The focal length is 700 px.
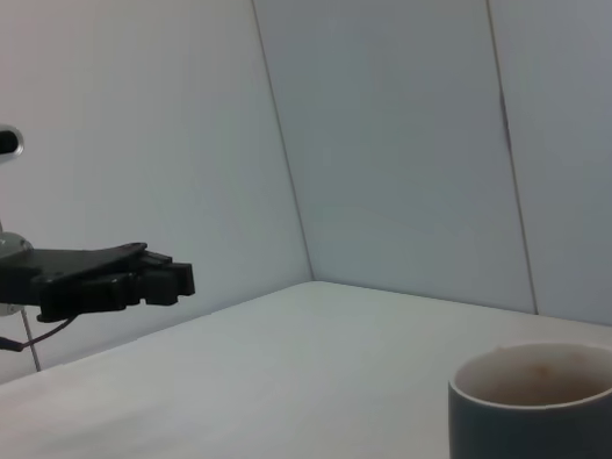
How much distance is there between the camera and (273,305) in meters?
0.942

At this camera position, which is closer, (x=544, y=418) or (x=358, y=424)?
(x=544, y=418)

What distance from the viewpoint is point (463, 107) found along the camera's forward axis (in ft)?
2.298

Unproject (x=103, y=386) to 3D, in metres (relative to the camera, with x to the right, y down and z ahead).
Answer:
(-0.210, 0.163, 0.733)

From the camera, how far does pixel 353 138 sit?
0.866m

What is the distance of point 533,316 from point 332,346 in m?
0.197

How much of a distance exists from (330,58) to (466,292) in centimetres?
32.6

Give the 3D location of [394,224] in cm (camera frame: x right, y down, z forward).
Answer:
(10.6, -0.6, 84.2)

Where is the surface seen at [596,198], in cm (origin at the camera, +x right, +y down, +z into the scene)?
(24.5, -2.7, 60.3)

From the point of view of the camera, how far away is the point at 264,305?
3.125 feet

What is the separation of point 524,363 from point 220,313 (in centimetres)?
64.8

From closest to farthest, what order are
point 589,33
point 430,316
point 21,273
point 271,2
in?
point 21,273 → point 589,33 → point 430,316 → point 271,2

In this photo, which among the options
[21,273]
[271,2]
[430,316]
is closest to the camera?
[21,273]

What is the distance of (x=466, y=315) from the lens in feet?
2.408

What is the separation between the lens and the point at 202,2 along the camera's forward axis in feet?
3.090

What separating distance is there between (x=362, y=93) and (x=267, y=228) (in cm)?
27.4

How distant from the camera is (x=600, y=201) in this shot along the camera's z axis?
601 millimetres

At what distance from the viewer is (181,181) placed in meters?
0.941

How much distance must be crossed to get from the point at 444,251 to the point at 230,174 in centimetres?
34.0

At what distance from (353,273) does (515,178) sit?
32.3 cm

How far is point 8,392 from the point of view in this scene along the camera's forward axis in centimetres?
77.9

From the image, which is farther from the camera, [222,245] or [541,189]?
[222,245]
